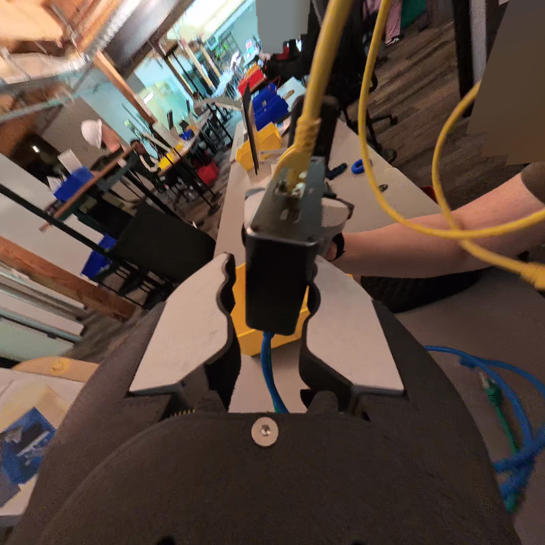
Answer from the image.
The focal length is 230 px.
Operator: what is distance between point (139, 224) and point (429, 162)
(A) 188cm
(B) 108cm
Robot: A
Operator: Let me know whether point (139, 224) is farther from the camera than 200cm.
(A) No
(B) Yes
Robot: A
Operator: Can you tell how far point (84, 31) is from the camera?
(A) 828cm
(B) 101cm
(C) 204cm
(D) 411cm
Robot: D
Operator: Depth check: is point (429, 162) in front of point (293, 126) from the camera's point of view?
(A) Yes
(B) No
Robot: B
Operator: Which is farther out, point (307, 300) or point (70, 85)?
(A) point (307, 300)
(B) point (70, 85)
Robot: B
Operator: Quick one: depth of point (409, 238)?
(A) 20cm
(B) 32cm
(C) 13cm
(D) 51cm
Robot: B
Operator: Estimate the distance that separates point (84, 31) and point (307, 300).
(A) 681cm
(B) 1041cm
(C) 1591cm
Robot: A
